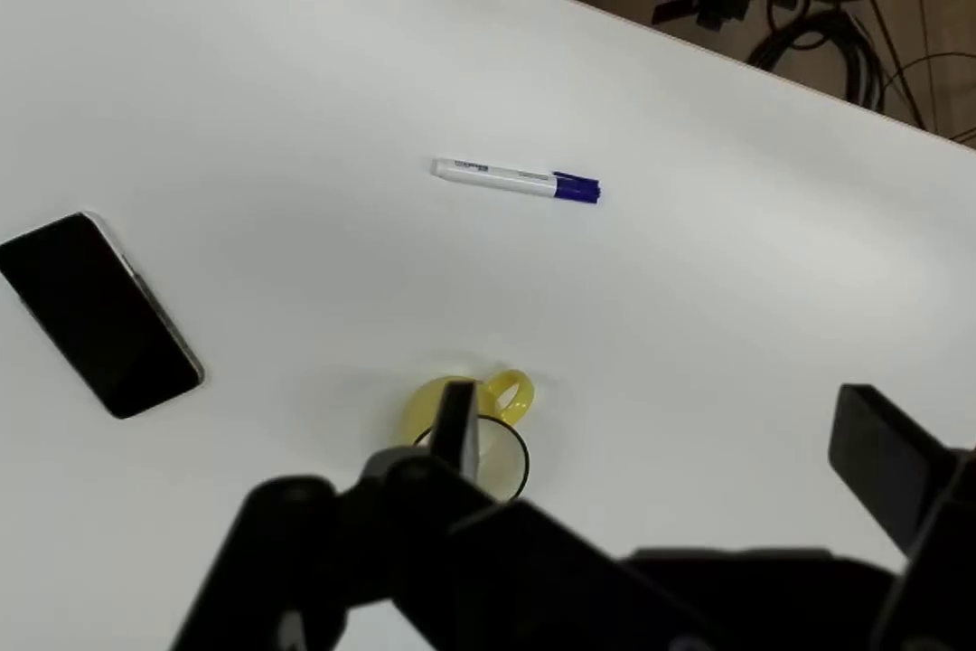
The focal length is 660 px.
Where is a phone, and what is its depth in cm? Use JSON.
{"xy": [83, 292], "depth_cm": 47.1}
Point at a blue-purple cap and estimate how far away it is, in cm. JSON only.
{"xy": [577, 188], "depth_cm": 52.9}
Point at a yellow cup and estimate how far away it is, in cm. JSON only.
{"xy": [420, 410], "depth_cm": 52.6}
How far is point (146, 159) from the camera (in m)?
0.458
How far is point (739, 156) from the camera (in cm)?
56.0
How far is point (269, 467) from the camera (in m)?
0.558
